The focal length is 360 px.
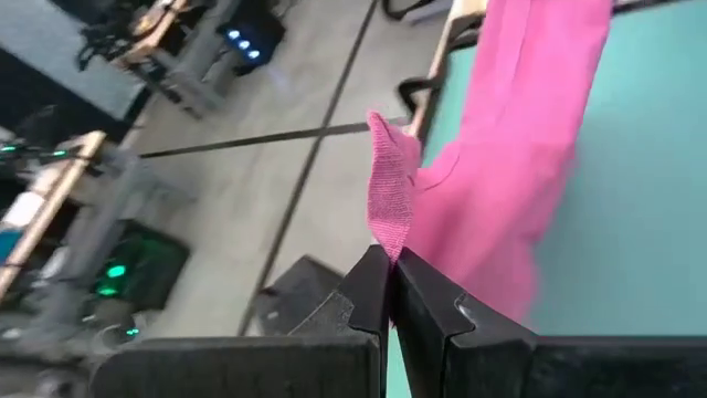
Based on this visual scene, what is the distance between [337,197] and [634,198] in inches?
60.79

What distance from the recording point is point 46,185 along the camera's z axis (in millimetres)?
2223

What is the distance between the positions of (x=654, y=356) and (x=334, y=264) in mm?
1716

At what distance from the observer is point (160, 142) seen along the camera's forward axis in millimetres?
3726

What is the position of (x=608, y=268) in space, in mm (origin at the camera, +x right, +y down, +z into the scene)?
(308, 80, 433)

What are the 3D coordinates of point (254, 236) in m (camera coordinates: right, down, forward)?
(-0.617, 0.203, 2.165)

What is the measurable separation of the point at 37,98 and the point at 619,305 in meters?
4.463

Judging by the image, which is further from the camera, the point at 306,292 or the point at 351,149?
the point at 351,149

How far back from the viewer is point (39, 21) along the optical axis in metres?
3.182

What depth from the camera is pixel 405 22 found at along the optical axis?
2282mm

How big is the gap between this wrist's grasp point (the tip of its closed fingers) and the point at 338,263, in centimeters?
162.5

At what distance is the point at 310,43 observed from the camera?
284.6 cm

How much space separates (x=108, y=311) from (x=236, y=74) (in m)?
2.222

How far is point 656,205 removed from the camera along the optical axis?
1.401 ft

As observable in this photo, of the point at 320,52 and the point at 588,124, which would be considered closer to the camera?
the point at 588,124

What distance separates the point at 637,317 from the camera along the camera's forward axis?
40.0cm

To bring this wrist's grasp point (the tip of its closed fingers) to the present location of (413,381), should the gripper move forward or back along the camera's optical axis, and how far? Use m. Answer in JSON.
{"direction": "back", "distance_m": 0.028}

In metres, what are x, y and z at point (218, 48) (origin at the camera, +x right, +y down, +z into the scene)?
(-1.182, -1.318, 3.035)

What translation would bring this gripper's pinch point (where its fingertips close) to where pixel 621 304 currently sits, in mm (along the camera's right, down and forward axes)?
(298, 100, 303)

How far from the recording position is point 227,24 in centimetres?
281.1

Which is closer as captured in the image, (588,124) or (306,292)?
(588,124)

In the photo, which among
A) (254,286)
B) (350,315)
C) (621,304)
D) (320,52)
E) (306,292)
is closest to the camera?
(350,315)

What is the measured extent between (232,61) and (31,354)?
261.0 centimetres

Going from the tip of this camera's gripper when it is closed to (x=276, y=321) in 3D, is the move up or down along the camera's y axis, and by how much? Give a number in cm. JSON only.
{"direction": "down", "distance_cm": 34.9}

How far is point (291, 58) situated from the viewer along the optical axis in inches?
115.25

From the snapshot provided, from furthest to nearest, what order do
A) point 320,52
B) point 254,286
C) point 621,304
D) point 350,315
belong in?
point 320,52
point 254,286
point 621,304
point 350,315

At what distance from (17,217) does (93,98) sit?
6.271 feet
